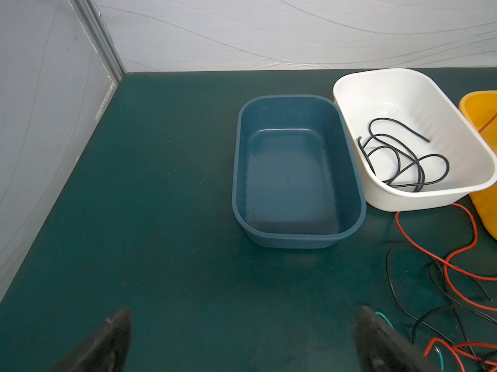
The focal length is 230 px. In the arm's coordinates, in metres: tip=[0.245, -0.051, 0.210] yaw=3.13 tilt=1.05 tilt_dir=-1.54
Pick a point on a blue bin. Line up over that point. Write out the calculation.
Blue bin: at (297, 196)
Spot straight below the gripper: (248, 344)
Error right in the picture ≈ 0.081 m
Error up in the picture ≈ 0.183 m
Picture right, in the arm's axes = (cos(yaw), sin(yaw)) = (cos(3.13), sin(3.13)) = (-1.000, 0.012)
Picture up, in the arm's axes = (-sin(yaw), cos(yaw)) = (-0.012, -1.000)
Move = error right × picture right + error up × picture up = 0.081 × (-1.000, 0.012) + 0.183 × (-0.012, -1.000) = (-0.083, -0.182) m
New position = tip + move = (0.245, -0.051) + (-0.083, -0.182) = (0.162, -0.233) m
Length of the move = √((-0.083)² + (-0.182)²) = 0.200 m
Lined up to begin with (within 0.02 m)? 0.200 ≥ 0.02, so no
